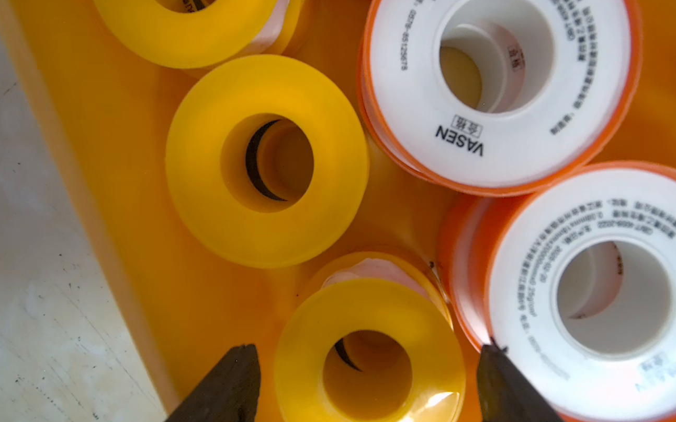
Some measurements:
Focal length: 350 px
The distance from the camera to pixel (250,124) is 4.0 in.
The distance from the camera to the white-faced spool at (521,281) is 3.8 in.
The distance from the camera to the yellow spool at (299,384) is 4.2 in.
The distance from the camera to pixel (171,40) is 3.8 in.
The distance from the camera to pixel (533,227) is 3.6 in.
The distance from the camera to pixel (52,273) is 6.4 in.
